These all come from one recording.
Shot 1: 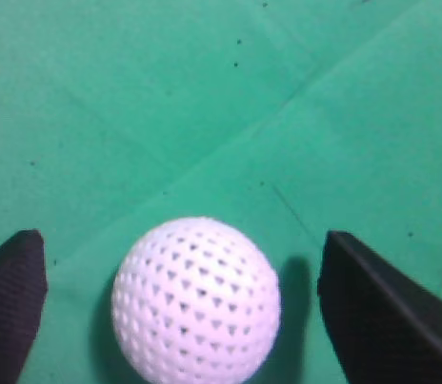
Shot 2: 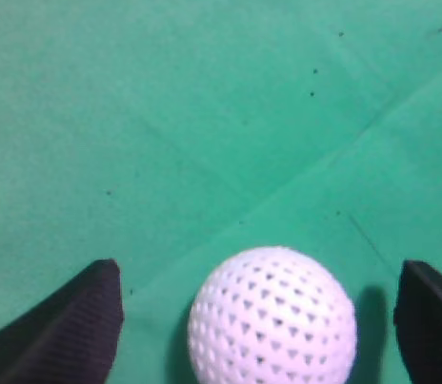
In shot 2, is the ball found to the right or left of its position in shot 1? right
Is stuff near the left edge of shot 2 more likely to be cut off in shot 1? yes
